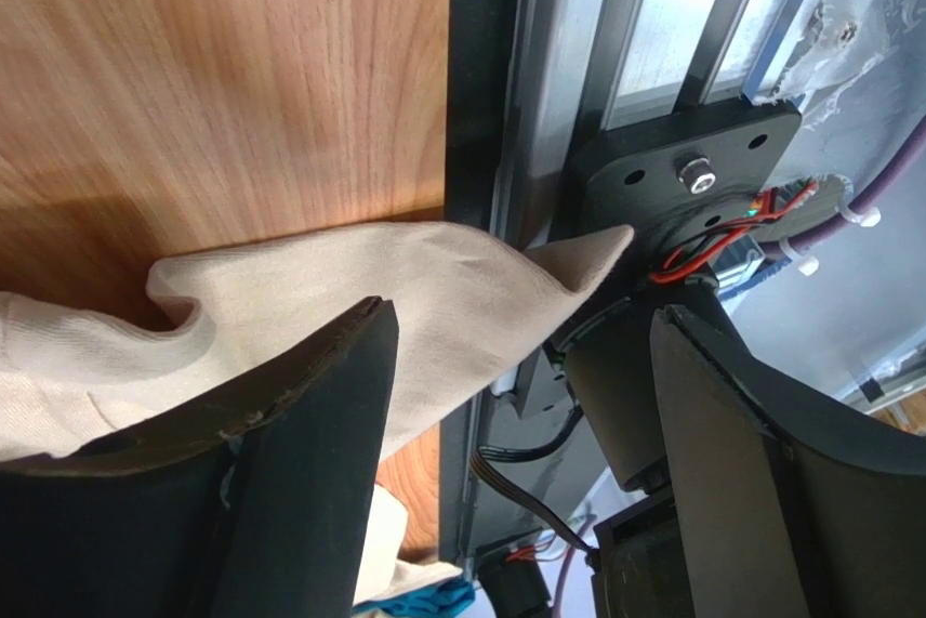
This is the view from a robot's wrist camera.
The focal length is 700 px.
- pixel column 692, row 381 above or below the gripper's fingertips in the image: below
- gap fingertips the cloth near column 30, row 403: 0.125 m
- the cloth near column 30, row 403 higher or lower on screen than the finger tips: lower
